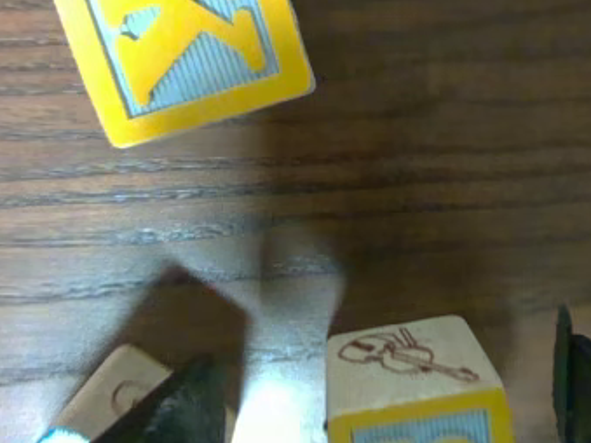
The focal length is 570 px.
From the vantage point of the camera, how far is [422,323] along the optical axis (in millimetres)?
118

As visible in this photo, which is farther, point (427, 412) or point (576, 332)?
point (576, 332)

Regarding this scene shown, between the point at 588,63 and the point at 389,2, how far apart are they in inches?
1.69

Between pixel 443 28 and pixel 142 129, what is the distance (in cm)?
6.1

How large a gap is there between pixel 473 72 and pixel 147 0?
0.206 ft

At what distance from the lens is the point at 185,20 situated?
0.265ft

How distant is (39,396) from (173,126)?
0.074 m

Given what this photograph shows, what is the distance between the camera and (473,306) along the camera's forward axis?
0.119 metres

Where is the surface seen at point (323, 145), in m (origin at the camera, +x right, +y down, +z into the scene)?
(0.006, -0.015, 0.114)

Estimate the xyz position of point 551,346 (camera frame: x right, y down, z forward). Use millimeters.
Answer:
(57, 28, 120)

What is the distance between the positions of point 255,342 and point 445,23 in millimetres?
76

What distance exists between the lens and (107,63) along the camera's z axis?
83mm

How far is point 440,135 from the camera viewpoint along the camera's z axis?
112 millimetres

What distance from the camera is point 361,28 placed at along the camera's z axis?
0.355ft

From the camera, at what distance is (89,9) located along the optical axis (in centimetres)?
8.2

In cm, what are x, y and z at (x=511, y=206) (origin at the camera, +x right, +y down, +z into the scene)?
(4.5, -0.3, 11.4)

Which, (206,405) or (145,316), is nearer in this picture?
(206,405)

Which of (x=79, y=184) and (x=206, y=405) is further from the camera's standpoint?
(x=79, y=184)

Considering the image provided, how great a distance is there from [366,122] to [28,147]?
0.065 meters

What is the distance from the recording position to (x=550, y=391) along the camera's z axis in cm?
8.4

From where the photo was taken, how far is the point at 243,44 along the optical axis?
0.081m
